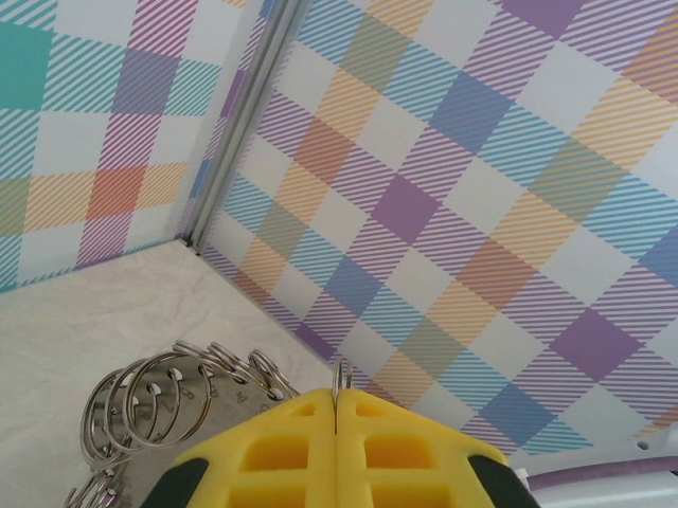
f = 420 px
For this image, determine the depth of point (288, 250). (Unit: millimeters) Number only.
810

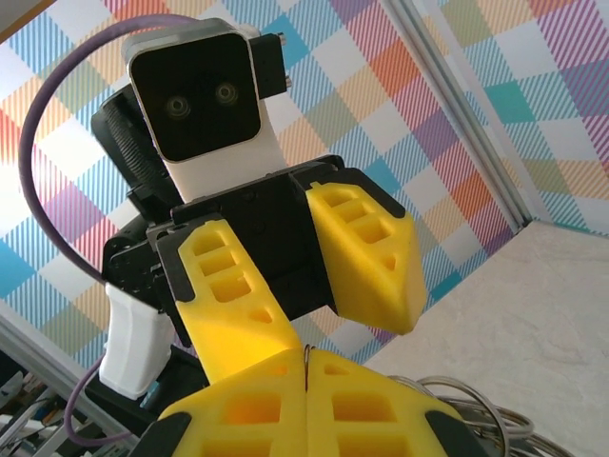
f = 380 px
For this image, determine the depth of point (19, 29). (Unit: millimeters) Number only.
688

